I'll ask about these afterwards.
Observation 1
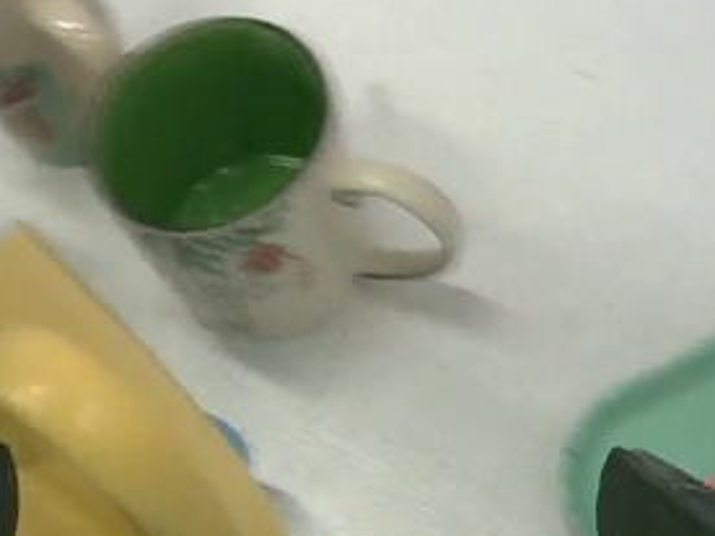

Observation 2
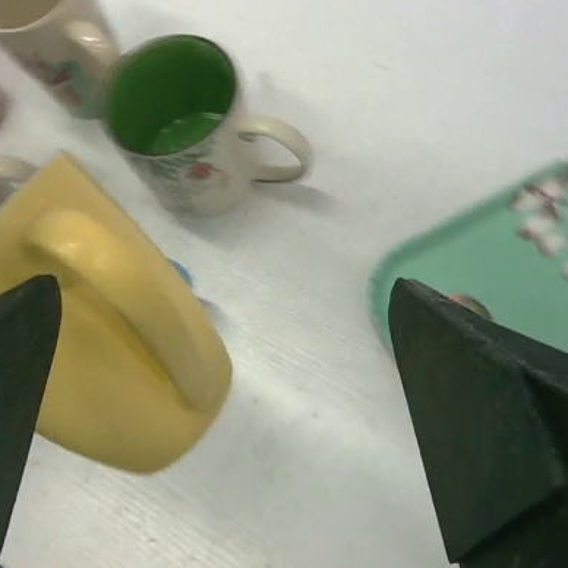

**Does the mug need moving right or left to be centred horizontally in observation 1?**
Right.

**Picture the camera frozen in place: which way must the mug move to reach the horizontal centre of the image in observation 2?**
Right.

